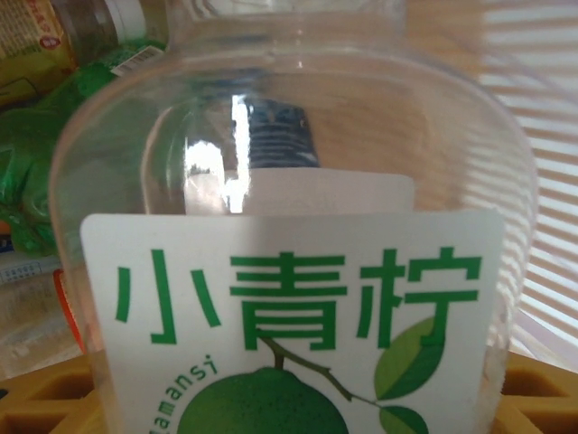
[request] Alignment to the green bottle, two components please: lateral and vertical. Roughly is fine.
[reply] Left by 0.10 meters and up by 0.04 meters
[request] The green bottle: still ahead of the fingertips after they advance 0.04 meters in the direction they face?
[reply] Yes
